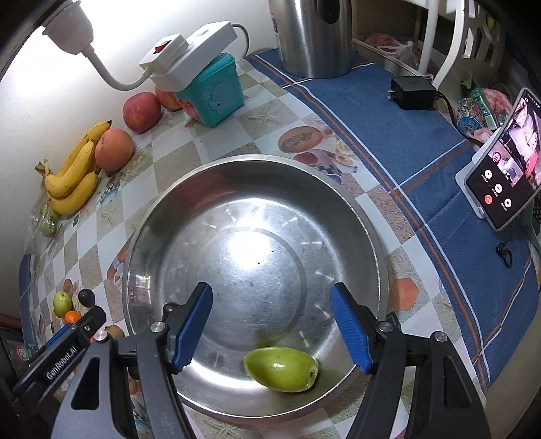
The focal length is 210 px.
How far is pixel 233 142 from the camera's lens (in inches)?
9.40

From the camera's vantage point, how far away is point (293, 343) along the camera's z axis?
0.159 m

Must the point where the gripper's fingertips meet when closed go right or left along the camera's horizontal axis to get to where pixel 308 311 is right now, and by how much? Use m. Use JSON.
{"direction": "right", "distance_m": 0.032}

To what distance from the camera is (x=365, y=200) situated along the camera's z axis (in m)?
0.185

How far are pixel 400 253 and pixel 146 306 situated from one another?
0.828 feet

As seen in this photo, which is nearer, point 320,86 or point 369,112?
point 369,112

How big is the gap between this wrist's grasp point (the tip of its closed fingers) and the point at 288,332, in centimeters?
6.1

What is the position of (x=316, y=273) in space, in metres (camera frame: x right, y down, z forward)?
(0.041, 0.036, 0.174)

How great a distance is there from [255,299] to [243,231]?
0.214ft

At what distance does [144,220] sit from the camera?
0.186 meters

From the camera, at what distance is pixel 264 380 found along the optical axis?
0.411ft

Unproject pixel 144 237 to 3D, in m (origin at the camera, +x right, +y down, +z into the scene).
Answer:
(-0.128, 0.006, 0.187)

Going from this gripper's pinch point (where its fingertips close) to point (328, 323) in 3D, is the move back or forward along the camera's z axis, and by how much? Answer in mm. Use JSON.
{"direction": "forward", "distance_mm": 28}

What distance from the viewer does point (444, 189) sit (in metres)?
0.172

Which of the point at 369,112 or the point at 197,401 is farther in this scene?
the point at 369,112

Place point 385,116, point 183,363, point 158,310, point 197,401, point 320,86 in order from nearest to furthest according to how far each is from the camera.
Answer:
point 183,363
point 197,401
point 158,310
point 385,116
point 320,86

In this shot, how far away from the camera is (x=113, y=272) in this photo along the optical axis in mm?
213

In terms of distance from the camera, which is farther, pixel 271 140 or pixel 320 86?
pixel 320 86

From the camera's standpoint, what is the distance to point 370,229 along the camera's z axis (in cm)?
14.4

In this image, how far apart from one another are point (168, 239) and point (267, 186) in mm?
118

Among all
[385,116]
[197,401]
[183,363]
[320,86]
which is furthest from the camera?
[320,86]

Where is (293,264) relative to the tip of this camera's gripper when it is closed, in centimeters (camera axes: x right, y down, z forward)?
(2.1, -0.8, 5.1)

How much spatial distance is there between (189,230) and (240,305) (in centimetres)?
9.4

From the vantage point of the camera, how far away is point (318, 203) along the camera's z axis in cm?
17.8

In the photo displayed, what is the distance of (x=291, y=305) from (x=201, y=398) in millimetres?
120

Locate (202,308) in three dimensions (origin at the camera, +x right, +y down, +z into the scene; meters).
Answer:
(-0.033, 0.038, 0.094)

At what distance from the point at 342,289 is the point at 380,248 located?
0.196 feet
